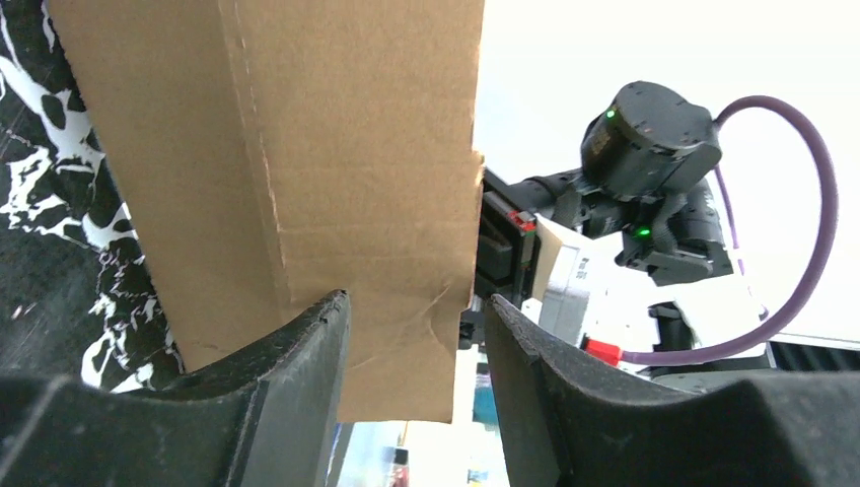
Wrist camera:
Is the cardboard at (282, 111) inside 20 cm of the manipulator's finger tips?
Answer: yep
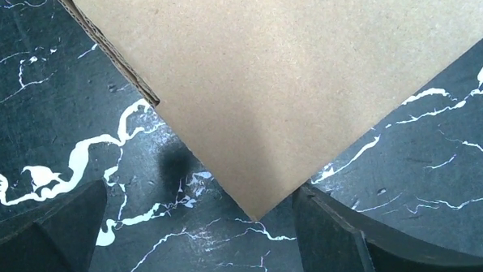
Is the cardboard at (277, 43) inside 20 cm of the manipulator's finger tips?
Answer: yep
